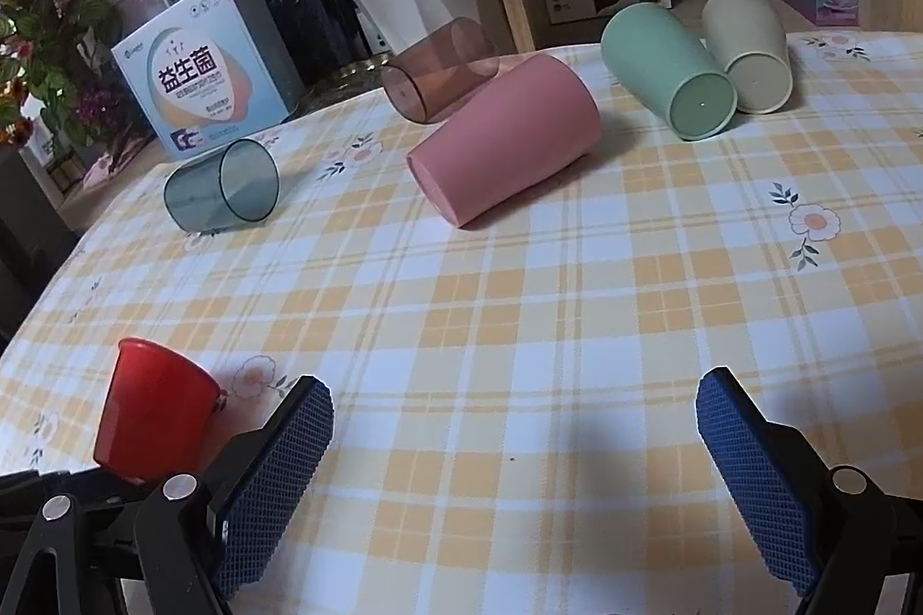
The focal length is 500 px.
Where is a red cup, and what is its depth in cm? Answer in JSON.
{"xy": [162, 400], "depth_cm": 19.4}
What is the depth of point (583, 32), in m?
0.588
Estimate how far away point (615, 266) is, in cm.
24.6
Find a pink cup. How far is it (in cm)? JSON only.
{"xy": [533, 121], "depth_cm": 27.7}
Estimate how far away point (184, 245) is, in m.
0.396
